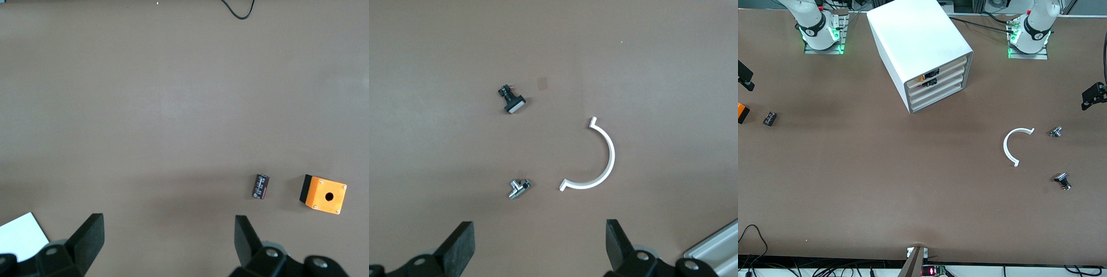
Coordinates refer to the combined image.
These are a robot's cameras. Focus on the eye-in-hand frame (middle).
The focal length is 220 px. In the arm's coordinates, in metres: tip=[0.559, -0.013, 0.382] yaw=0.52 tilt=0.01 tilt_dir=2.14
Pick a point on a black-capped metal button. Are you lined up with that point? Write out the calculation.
Black-capped metal button: at (513, 101)
Where the gripper would land: (551, 153)
Offset right in the picture: about -0.085 m
Offset up in the picture: about 0.128 m
Picture right, in the arm's axes = (cos(yaw), sin(yaw)) = (cos(0.52), sin(0.52)) = (0.868, 0.497)
Picture up, in the arm's axes = (-sin(yaw), cos(yaw)) = (-0.497, 0.868)
Move = offset right * picture right + offset up * picture up = -0.085 * (0.868, 0.497) + 0.128 * (-0.497, 0.868) = (-0.137, 0.069) m
New position = tip + move = (0.559, -0.013) + (-0.137, 0.069) = (0.422, 0.056) m
Length of the move = sqrt((-0.137)^2 + 0.069^2) = 0.153 m
Lined up (within 0.02 m)? 0.153 >= 0.02, so no
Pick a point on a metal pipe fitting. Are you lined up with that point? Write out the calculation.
Metal pipe fitting: at (518, 188)
Where the gripper would land: (551, 153)
Offset right in the picture: about -0.081 m
Offset up in the picture: about -0.079 m
Picture right, in the arm's axes = (cos(yaw), sin(yaw)) = (cos(0.52), sin(0.52)) = (0.868, 0.497)
Picture up, in the arm's axes = (-sin(yaw), cos(yaw)) = (-0.497, 0.868)
Move = offset right * picture right + offset up * picture up = -0.081 * (0.868, 0.497) + (-0.079) * (-0.497, 0.868) = (-0.031, -0.109) m
New position = tip + move = (0.559, -0.013) + (-0.031, -0.109) = (0.528, -0.122) m
Length of the move = sqrt((-0.031)^2 + (-0.109)^2) = 0.113 m
Lined up (within 0.02 m)? 0.113 >= 0.02, so no
